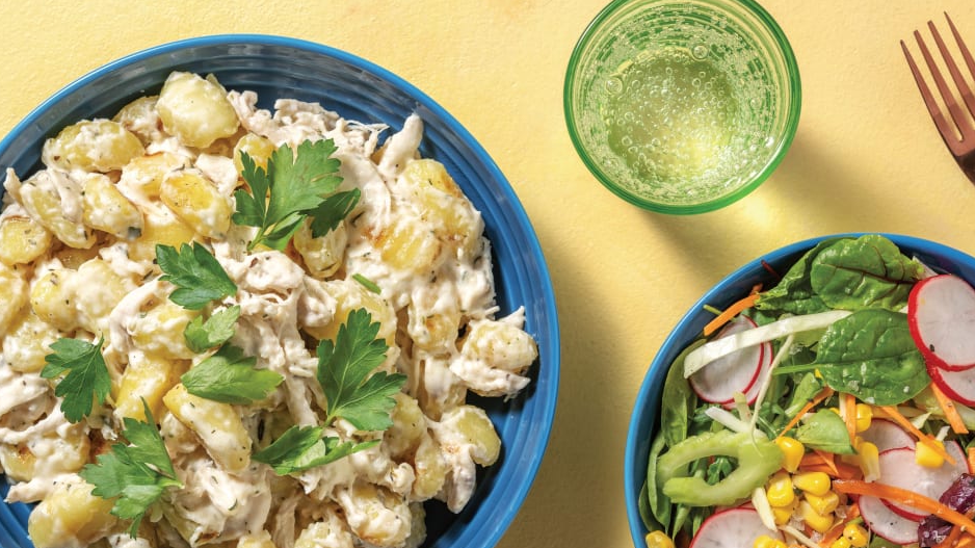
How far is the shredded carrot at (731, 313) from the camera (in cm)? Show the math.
Edges: (702, 335), (761, 288)
Actual span ≈ 2.5 cm
Apparent span = sqrt((761 - 702)^2 + (335 - 288)^2) = 75 px
Focal length ≈ 1900 px
Distance = focal length * actual span / apparent span = 1900 * 2.5 / 75 = 63.3 cm
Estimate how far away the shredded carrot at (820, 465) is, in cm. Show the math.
Edges: (798, 466), (863, 477)
Actual span ≈ 2.2 cm
Apparent span = sqrt((863 - 798)^2 + (477 - 466)^2) = 66 px
Distance = focal length * actual span / apparent span = 1900 * 2.2 / 66 = 63.3 cm
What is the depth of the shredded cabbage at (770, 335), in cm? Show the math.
Edges: (682, 371), (848, 311)
Actual span ≈ 5.9 cm
Apparent span = sqrt((848 - 682)^2 + (371 - 311)^2) = 177 px
Distance = focal length * actual span / apparent span = 1900 * 5.9 / 177 = 63.3 cm
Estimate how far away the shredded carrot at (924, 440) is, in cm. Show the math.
Edges: (886, 406), (940, 465)
Actual span ≈ 2.6 cm
Apparent span = sqrt((940 - 886)^2 + (465 - 406)^2) = 80 px
Distance = focal length * actual span / apparent span = 1900 * 2.6 / 80 = 61.8 cm
